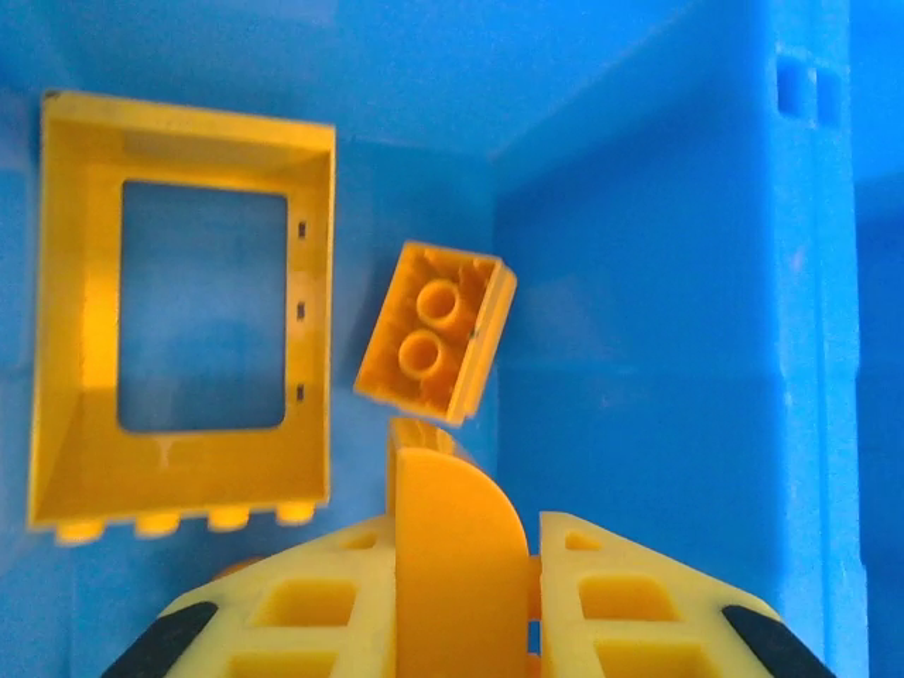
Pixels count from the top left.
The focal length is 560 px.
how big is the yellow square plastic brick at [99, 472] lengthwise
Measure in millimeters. 99 millimeters.
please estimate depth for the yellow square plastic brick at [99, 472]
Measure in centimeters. 14.2 centimeters.
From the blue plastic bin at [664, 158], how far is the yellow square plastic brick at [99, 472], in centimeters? 15.8 centimeters.
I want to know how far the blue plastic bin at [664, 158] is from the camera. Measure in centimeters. 12.2 centimeters.
